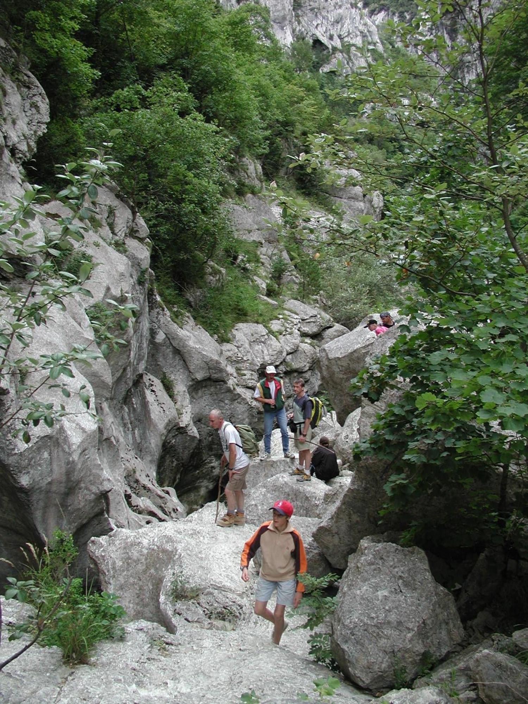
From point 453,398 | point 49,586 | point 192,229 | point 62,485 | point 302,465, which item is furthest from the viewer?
point 192,229

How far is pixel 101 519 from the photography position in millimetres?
7938

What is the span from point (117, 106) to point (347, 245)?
15.6 metres

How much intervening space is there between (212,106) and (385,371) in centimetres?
2070

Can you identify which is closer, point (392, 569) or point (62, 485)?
point (392, 569)

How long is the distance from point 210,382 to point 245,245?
10.2 m

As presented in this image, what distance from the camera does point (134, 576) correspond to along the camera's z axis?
268 inches

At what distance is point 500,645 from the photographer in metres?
4.76

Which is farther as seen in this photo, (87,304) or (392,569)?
(87,304)

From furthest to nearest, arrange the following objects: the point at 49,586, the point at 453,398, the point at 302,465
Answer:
1. the point at 302,465
2. the point at 49,586
3. the point at 453,398

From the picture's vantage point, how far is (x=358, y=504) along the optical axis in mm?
6691

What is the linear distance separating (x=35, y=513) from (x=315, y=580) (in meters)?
3.80

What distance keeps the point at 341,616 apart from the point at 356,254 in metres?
3.57

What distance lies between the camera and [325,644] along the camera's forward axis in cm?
539

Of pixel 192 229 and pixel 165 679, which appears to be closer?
pixel 165 679

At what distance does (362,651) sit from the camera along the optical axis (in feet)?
16.1

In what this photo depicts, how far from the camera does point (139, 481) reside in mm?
10852

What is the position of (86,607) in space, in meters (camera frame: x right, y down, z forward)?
(-1.61, 2.33, 5.00)

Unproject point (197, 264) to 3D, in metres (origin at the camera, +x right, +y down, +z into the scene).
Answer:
(-2.32, -3.02, 19.05)

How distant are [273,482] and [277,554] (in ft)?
13.2

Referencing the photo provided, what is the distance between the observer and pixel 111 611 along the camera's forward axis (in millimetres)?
5207

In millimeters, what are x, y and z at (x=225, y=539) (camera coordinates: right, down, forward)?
(-520, 2549, 7477)

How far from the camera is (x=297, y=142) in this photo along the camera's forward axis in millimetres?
34531
